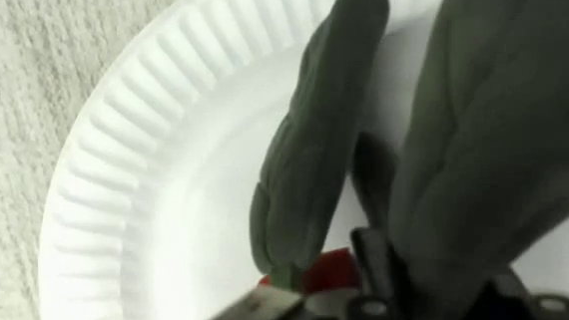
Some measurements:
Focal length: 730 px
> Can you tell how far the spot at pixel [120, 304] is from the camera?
Roughly 25.5cm from the viewpoint.
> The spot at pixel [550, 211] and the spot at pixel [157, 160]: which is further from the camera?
It would be the spot at pixel [157, 160].
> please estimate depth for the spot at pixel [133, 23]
Somewhere near 25.5cm.
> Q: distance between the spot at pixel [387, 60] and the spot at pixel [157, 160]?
Around 8.4cm.
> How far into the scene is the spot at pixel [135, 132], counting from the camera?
About 25.1cm from the camera.
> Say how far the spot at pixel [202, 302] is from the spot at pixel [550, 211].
About 14.3cm.
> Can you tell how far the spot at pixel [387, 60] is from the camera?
Roughly 23.3cm.
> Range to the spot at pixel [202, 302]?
Somewhere near 25.0cm.
